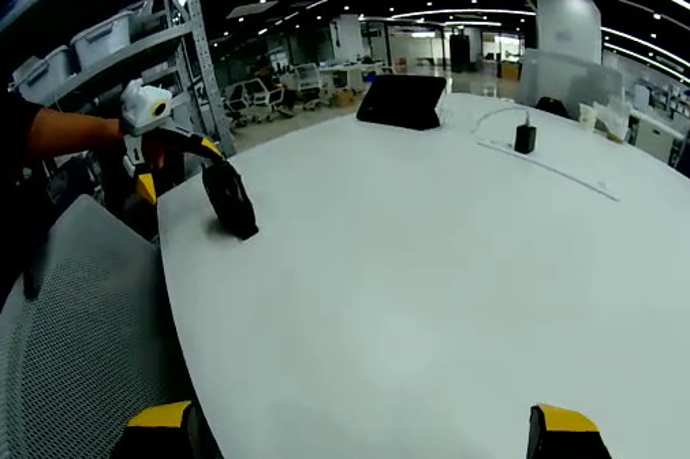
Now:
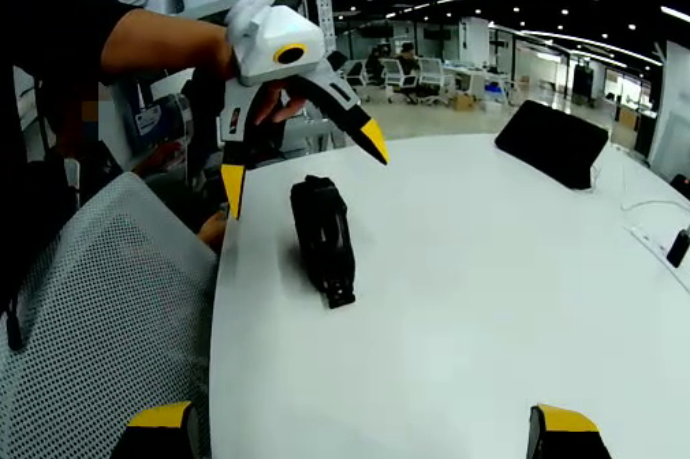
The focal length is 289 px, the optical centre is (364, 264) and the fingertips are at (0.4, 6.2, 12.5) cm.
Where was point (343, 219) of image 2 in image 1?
[239, 180]
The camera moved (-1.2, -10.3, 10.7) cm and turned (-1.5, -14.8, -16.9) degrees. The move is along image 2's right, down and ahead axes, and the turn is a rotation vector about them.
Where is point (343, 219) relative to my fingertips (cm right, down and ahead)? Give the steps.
Match in image 1: (239, 180)
Lens distortion: too large to triangulate
Estimated depth ≈ 24.8 cm
Right of the camera = (x − centre x) × depth / focal length = (343 − 364) × 24.8 / 289 = -1.8 cm
Down from the camera = (y − centre y) × depth / focal length = (219 − 264) × 24.8 / 289 = -3.9 cm
Offset = (right, down, depth) − fingertips = (-1.8, -3.9, 24.8) − (0.4, 6.2, 12.5) = (-2.2, -10.1, 12.3) cm
Between the fingers? no
